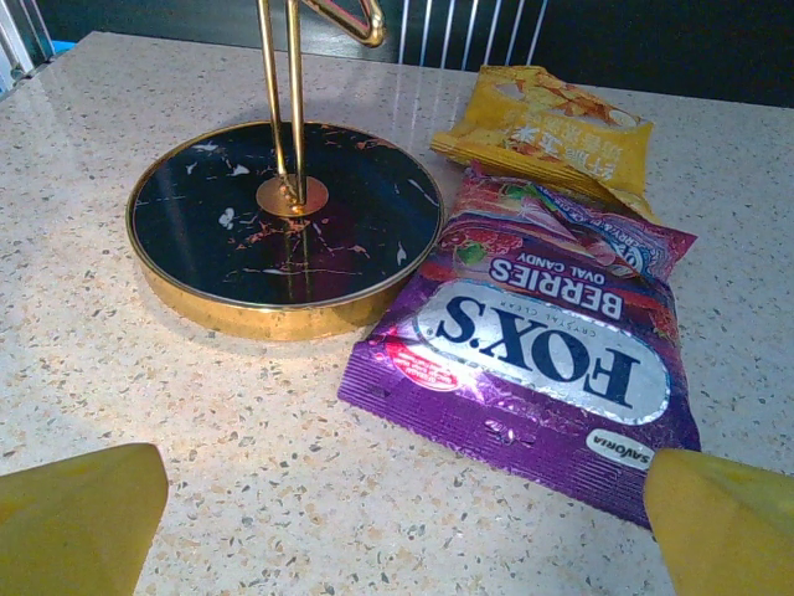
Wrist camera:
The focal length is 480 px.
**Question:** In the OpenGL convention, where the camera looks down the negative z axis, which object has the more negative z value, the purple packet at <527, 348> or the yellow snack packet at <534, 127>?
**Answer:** The yellow snack packet

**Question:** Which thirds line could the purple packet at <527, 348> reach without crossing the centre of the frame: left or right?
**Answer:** Right

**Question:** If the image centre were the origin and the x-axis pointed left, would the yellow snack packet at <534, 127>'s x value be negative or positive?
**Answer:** Negative

